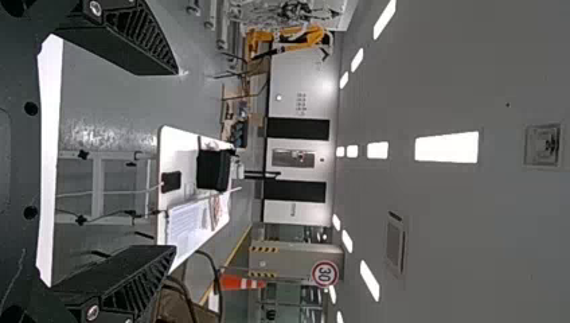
Input: Give the 3D distance separating the spot at pixel <387, 132> and the spot at pixel <73, 205>.
A) 4.24 m B) 11.76 m C) 19.58 m D) 7.07 m
Output: A
Input: Depth of the spot at pixel <387, 132> from the viewer?
A) 9.06 m B) 4.67 m
Output: B
Input: What is the depth value of the spot at pixel <86, 109>?
A) 5.14 m B) 1.66 m C) 2.92 m
Output: B
Input: Taking depth into account, what's the distance between the spot at pixel <373, 224> and the spot at pixel <480, 249>?
A) 11.15 m B) 5.69 m C) 2.91 m
Output: C
Input: how much farther is the spot at pixel <480, 249> compared to the spot at pixel <92, 132>
A) 0.29 m B) 0.62 m C) 0.06 m D) 0.13 m
Output: B
Input: Which is the closer of the two, the spot at pixel <467, 27> or the spot at pixel <373, 224>?
A) the spot at pixel <373, 224> B) the spot at pixel <467, 27>
Output: B
